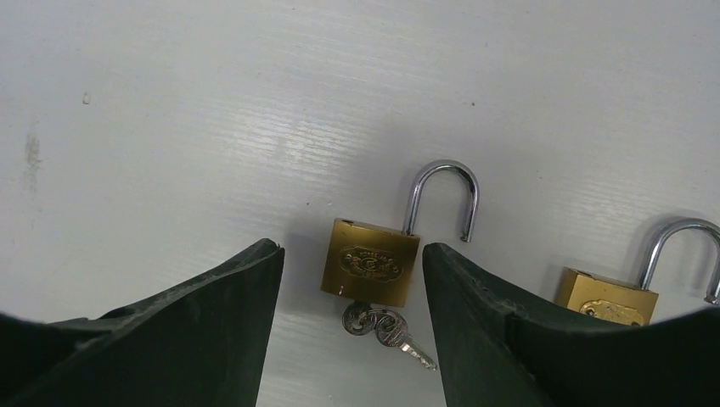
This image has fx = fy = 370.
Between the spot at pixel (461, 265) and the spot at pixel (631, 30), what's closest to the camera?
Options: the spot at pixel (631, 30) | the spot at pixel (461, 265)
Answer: the spot at pixel (461, 265)
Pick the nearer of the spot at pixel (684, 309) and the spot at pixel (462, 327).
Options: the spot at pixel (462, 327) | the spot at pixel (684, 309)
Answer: the spot at pixel (462, 327)
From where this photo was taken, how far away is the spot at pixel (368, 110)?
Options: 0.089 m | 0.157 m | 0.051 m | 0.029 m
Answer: 0.157 m
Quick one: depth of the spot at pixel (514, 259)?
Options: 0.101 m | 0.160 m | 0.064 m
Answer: 0.160 m
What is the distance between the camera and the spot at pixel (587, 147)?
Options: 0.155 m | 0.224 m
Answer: 0.155 m
